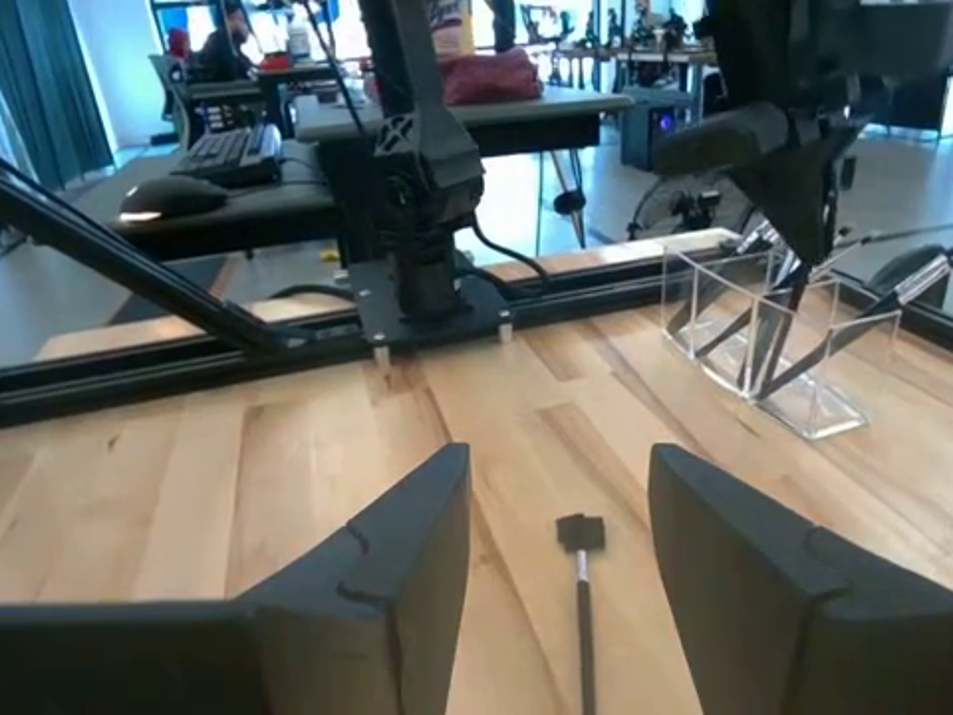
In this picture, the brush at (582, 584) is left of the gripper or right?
Right.
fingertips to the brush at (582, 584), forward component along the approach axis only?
15.6 cm.
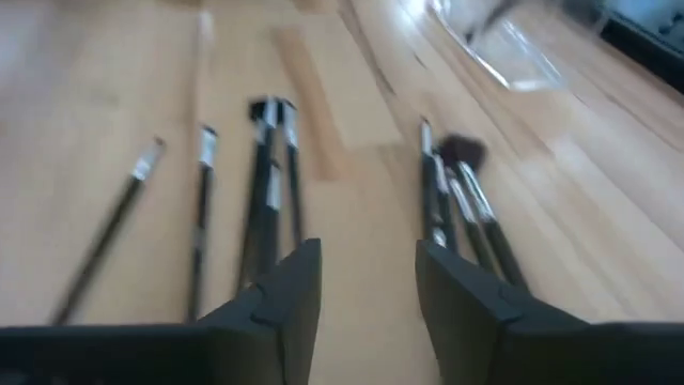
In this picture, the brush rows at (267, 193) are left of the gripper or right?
Left.
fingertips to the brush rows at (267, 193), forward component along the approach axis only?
8.8 cm.
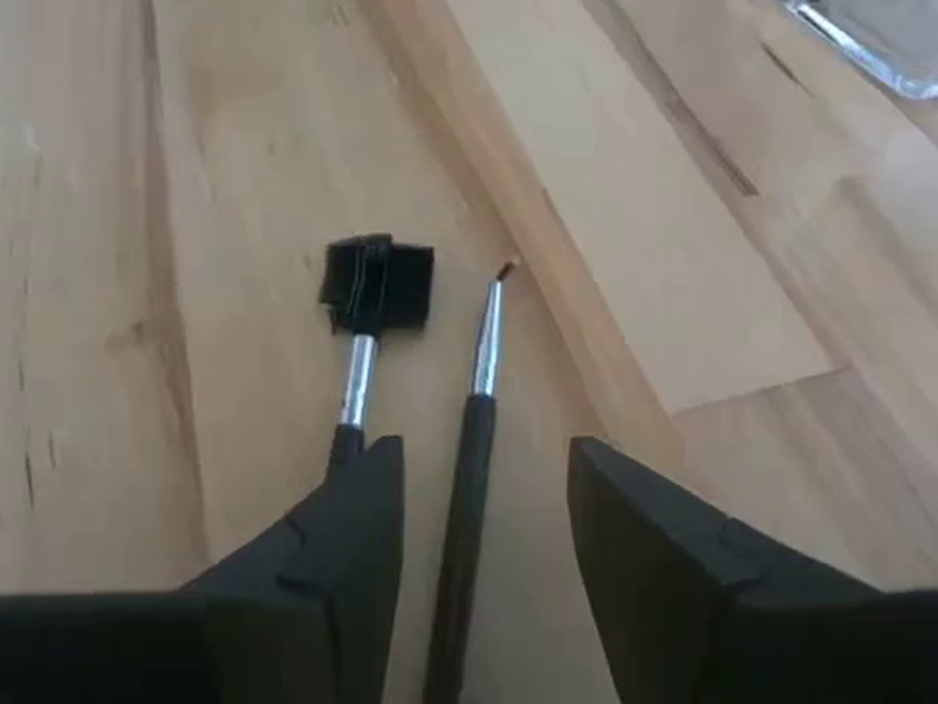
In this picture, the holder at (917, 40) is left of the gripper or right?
Right.
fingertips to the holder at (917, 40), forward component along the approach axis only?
12.6 cm.
